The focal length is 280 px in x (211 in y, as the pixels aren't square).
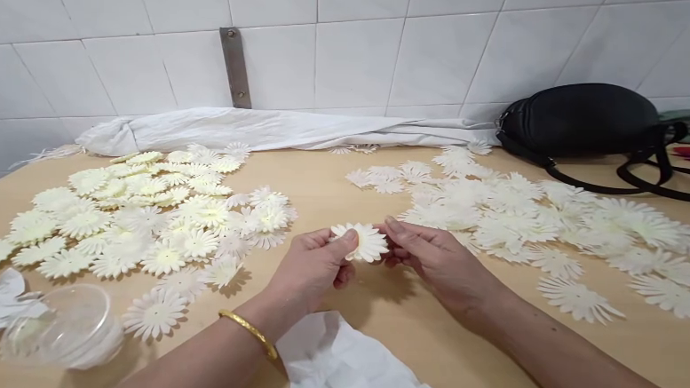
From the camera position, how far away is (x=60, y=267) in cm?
26.0

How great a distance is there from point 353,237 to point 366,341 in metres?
0.111

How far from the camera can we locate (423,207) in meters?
0.444

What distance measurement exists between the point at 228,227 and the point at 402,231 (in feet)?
0.701

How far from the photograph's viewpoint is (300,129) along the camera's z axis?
55.7cm

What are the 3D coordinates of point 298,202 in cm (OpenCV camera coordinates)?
(-7.2, 1.8, 42.7)

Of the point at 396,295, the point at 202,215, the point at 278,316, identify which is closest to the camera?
the point at 278,316

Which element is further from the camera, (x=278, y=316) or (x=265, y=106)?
(x=265, y=106)

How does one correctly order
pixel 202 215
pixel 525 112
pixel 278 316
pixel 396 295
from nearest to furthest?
pixel 278 316 < pixel 396 295 < pixel 202 215 < pixel 525 112

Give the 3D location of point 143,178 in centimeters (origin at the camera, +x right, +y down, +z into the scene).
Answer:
(-34.2, -3.1, 41.0)

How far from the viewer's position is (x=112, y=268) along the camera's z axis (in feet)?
0.906

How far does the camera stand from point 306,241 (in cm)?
27.1

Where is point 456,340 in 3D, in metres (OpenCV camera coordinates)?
(0.090, 0.167, 0.295)

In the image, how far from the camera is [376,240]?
28.7cm

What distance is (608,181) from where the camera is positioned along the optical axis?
57.1cm

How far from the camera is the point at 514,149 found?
1.983 ft

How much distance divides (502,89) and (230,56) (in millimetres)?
542

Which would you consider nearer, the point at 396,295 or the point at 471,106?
the point at 396,295

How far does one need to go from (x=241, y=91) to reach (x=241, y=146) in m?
0.150

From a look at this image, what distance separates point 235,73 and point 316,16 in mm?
192

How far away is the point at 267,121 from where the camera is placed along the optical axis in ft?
1.781

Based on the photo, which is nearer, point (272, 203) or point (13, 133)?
point (272, 203)

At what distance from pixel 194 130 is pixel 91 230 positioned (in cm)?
31.5
